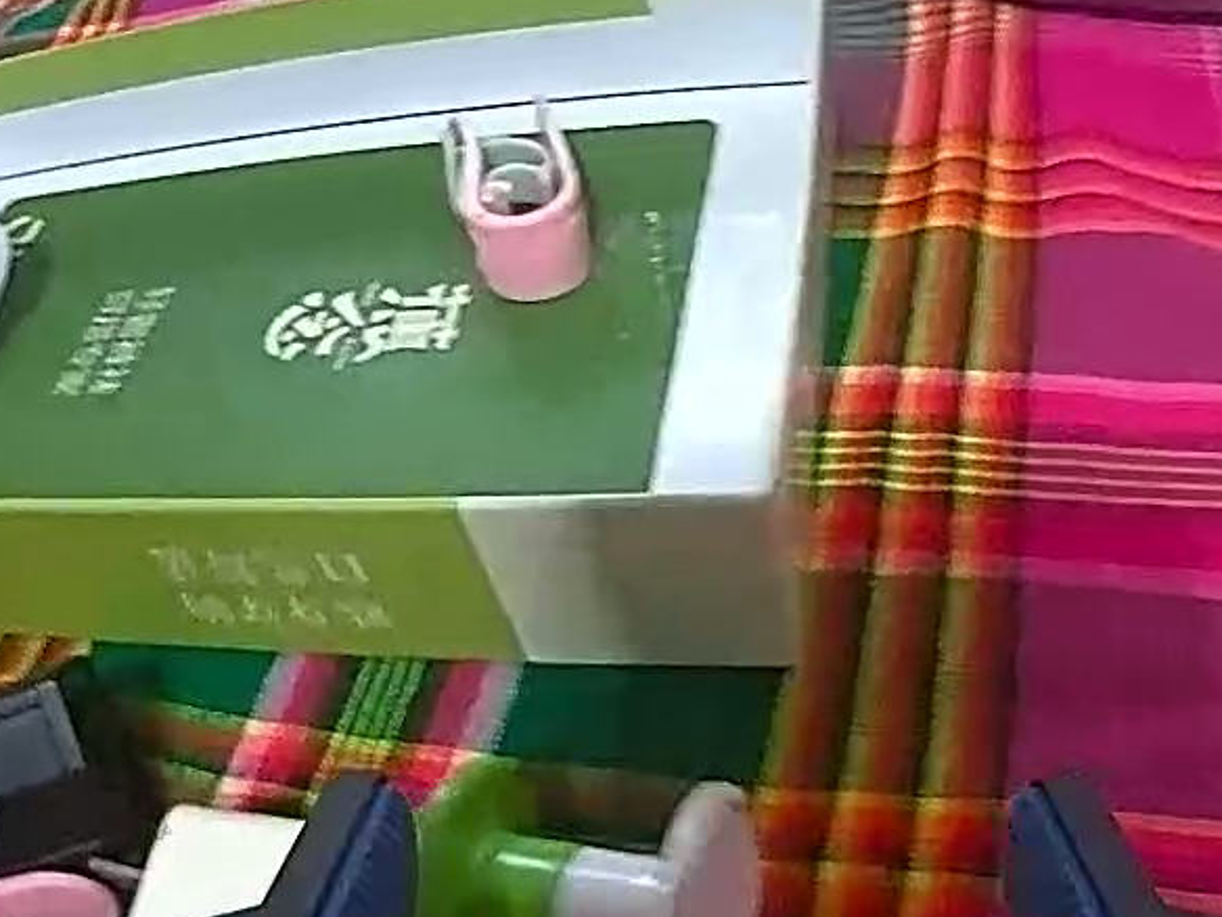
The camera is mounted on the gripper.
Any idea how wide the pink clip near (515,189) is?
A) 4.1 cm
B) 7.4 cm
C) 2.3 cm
C
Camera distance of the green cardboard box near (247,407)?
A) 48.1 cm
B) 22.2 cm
B
